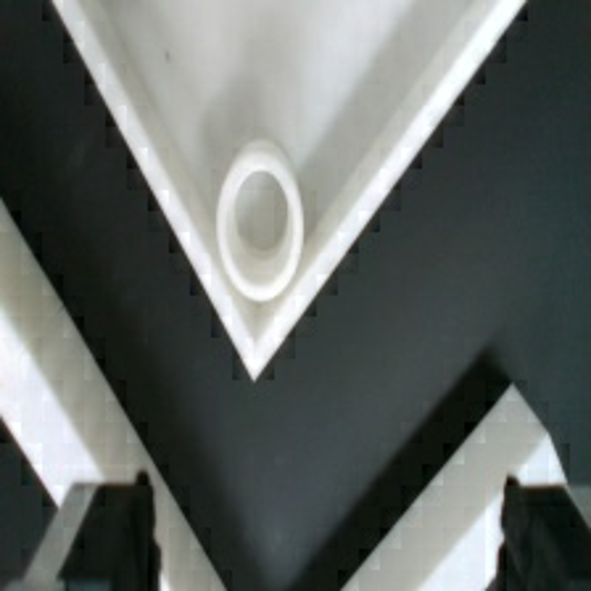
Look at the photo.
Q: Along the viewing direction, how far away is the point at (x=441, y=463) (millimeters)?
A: Roughly 208 mm.
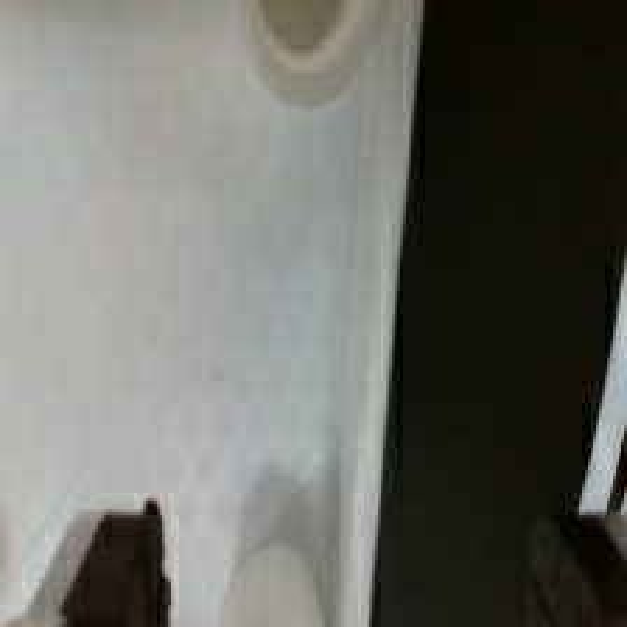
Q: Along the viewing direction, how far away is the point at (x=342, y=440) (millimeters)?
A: Roughly 151 mm.
